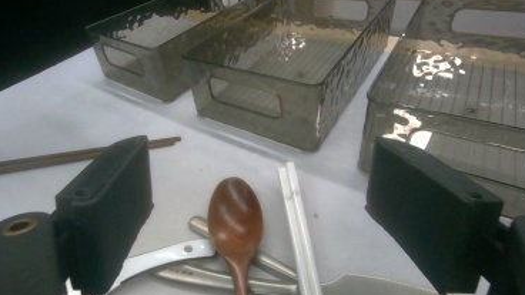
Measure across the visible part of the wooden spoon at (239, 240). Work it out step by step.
True span ≈ 3.4 cm
Edges: (211, 240), (260, 240)
Span in pixels = 260 − 211 = 49 px
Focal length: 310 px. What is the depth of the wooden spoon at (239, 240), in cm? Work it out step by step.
Distance = focal length × true span ÷ span in pixels = 310 × 3.4 ÷ 49 = 21.5 cm
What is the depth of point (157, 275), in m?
0.22
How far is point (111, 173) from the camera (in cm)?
7.4
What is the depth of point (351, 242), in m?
0.22
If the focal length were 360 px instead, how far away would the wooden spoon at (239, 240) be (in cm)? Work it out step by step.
Distance = focal length × true span ÷ span in pixels = 360 × 3.4 ÷ 49 = 25.0 cm
